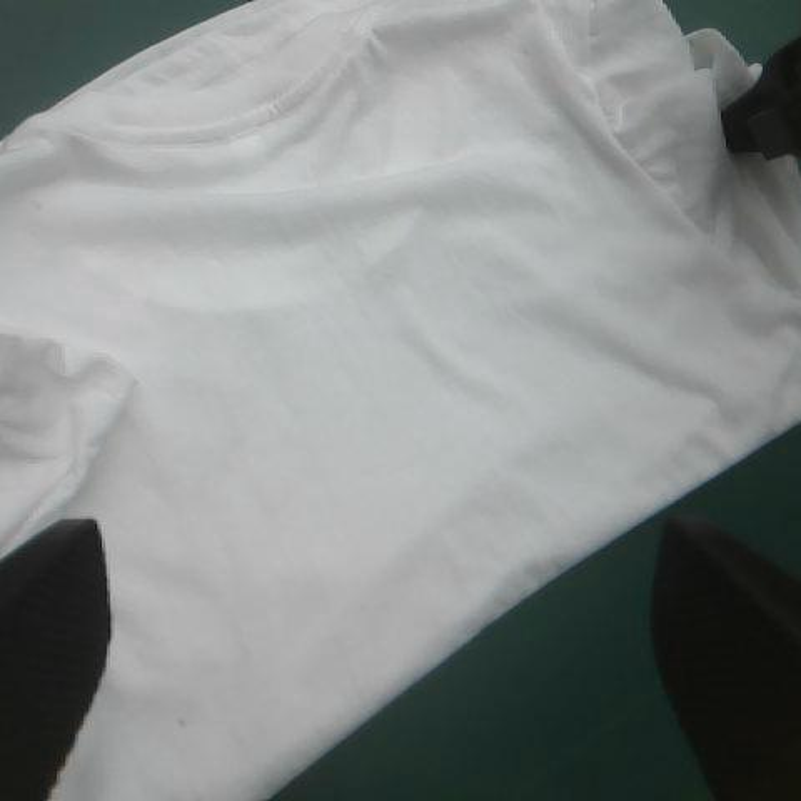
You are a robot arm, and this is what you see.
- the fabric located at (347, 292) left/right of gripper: left
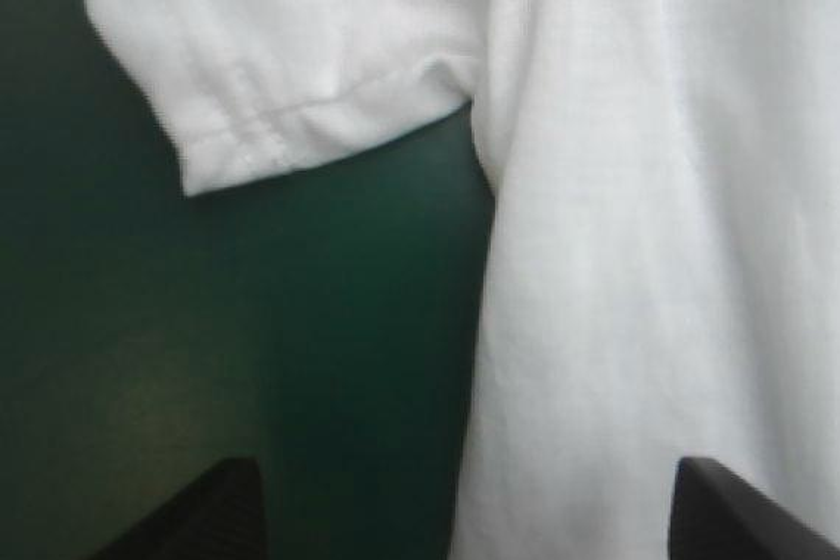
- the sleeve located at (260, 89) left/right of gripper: left
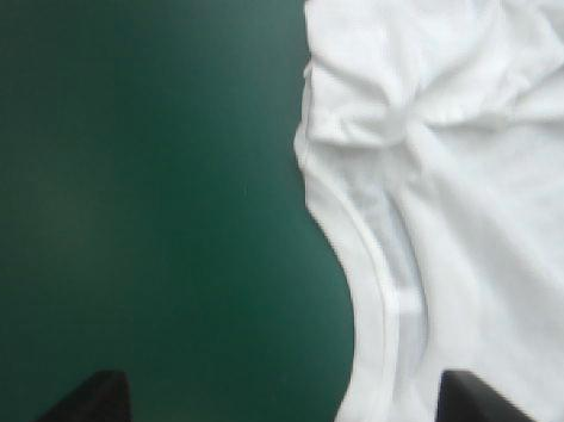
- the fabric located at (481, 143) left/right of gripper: right
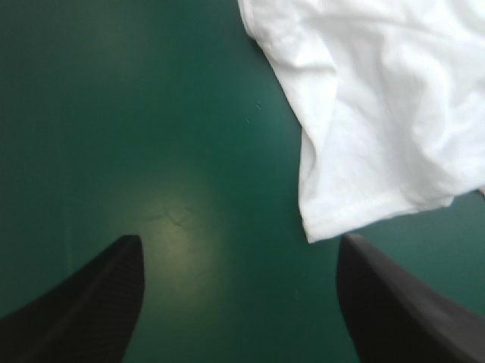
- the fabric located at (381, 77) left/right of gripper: right
